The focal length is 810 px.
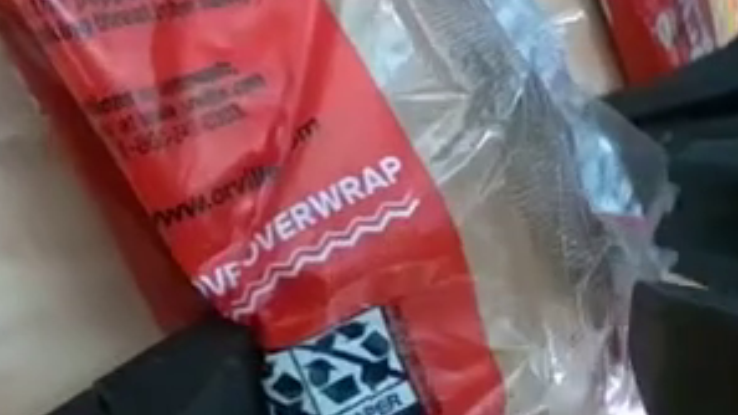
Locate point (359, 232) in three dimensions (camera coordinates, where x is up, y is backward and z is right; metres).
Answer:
(-0.003, -0.107, -0.001)

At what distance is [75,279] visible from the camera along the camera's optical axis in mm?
116

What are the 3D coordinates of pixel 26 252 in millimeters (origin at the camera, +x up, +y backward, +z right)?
(-6, -110, -47)

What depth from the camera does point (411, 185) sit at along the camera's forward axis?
0.113 meters

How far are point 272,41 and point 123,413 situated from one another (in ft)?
0.173

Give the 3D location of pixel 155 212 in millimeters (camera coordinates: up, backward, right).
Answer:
(-1, -95, -25)

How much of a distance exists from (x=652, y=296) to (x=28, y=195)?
84 mm

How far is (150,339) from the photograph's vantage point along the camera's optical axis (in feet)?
0.405

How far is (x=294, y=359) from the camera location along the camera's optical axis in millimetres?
101

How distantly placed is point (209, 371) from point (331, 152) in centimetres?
3.6

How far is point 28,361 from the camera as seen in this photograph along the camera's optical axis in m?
0.108

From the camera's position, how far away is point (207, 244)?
9.8cm

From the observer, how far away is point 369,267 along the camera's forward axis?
0.107 m

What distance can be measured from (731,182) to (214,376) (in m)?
0.118

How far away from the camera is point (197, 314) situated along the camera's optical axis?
103 millimetres

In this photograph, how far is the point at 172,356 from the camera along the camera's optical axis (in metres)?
0.086
